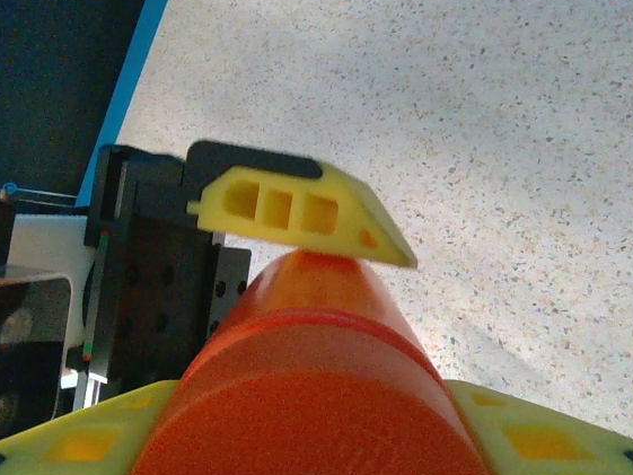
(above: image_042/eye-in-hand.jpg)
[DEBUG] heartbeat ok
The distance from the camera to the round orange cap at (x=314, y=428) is 0.054 m.
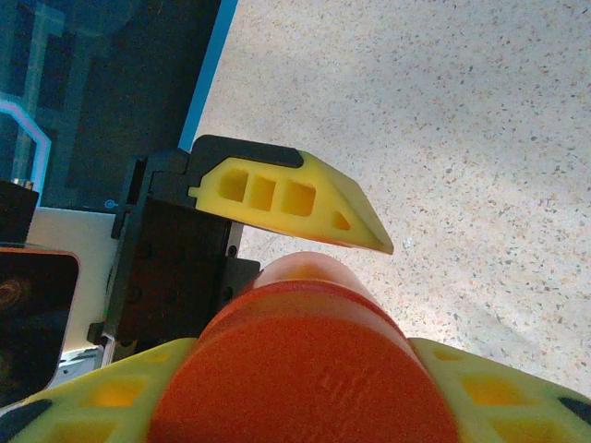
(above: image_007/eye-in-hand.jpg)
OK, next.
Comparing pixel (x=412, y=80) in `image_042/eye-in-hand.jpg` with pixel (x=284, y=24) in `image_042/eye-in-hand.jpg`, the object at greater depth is pixel (x=284, y=24) in `image_042/eye-in-hand.jpg`.
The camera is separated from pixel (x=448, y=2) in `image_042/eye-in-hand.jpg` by 0.326 m.
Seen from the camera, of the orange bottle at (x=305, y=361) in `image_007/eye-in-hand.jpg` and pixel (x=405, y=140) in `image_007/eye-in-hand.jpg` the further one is pixel (x=405, y=140) in `image_007/eye-in-hand.jpg`.
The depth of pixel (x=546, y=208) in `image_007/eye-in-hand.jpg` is 0.246 m.
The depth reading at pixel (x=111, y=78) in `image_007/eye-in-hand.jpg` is 0.591 m.
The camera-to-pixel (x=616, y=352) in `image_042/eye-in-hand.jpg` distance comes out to 0.248 m.
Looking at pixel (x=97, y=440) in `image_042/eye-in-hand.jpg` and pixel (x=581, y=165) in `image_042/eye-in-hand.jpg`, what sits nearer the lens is pixel (x=97, y=440) in `image_042/eye-in-hand.jpg`.
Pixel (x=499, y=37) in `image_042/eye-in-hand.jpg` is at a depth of 0.302 m.
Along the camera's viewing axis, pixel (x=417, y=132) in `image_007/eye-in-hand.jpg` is 0.323 m out.
